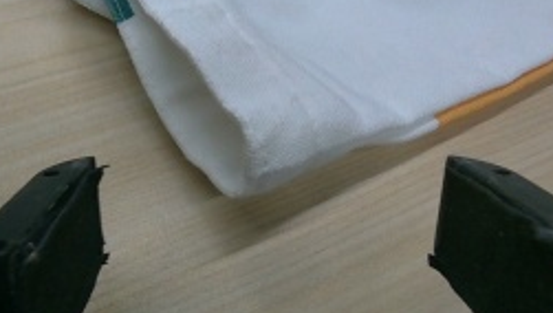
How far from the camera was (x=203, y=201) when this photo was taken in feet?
0.632

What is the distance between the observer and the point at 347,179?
21.5 cm

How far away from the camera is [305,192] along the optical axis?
206 mm

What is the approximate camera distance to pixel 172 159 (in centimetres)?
19.6

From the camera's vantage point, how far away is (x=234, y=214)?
0.194 metres

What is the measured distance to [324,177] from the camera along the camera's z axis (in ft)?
0.696
